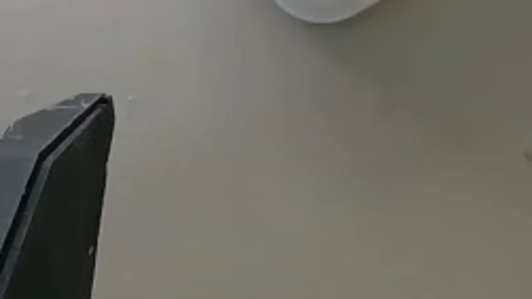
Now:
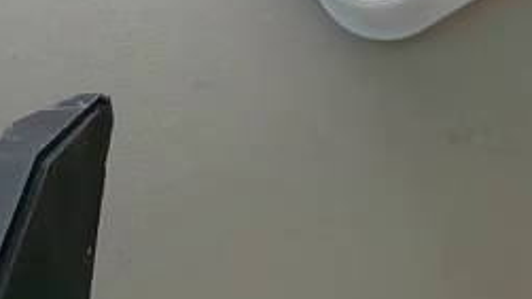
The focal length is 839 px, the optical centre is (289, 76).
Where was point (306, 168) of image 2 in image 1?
[252, 136]
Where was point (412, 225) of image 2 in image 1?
[342, 184]
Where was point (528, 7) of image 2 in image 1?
out of view
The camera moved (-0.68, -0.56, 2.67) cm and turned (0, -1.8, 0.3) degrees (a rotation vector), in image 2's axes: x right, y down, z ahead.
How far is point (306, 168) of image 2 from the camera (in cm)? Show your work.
Same point in image 1: (252, 136)
Lens distortion: small
Without the rotation = (252, 136) rotated by (0, 1.8, -0.3) degrees = (279, 136)
Shift in y = 136 - 168 = -32 px
Pixels from centre = 136 - 76 = 60 px
Depth = (focal length * move down - pixels from centre * move ahead) / shift = (839 * (-0.56) - 60 * 2.67) / (-32) = (-469.84 - 160.2) / (-32) = -630.04 / (-32) = 19.7 cm
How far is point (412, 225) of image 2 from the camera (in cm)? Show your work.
Same point in image 1: (342, 184)
Lens distortion: small
Without the rotation = (342, 184) rotated by (0, 1.8, -0.3) degrees = (369, 184)
Shift in x = 369 - 412 = -43 px
Pixels from centre = 369 - 289 = 80 px
Depth = (focal length * move right - pixels from centre * move ahead) / shift = (839 * (-0.68) - 80 * 2.67) / (-43) = (-570.52 - 213.6) / (-43) = -784.12 / (-43) = 18.2 cm
